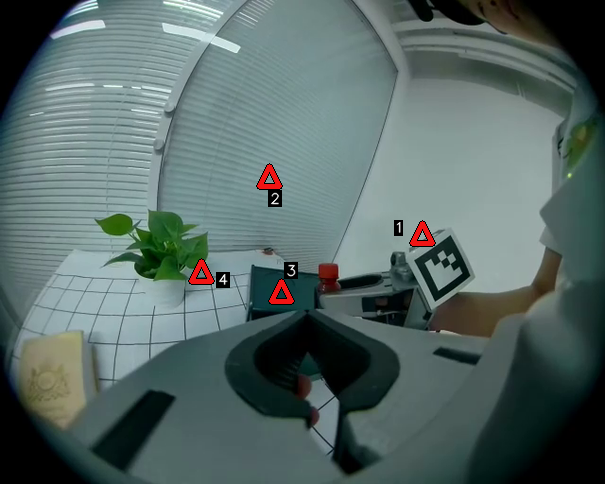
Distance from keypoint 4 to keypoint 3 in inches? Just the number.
10

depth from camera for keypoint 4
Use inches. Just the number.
14

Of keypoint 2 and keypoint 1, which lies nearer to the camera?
keypoint 2

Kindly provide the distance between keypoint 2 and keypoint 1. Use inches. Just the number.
34

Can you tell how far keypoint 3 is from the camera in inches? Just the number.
13

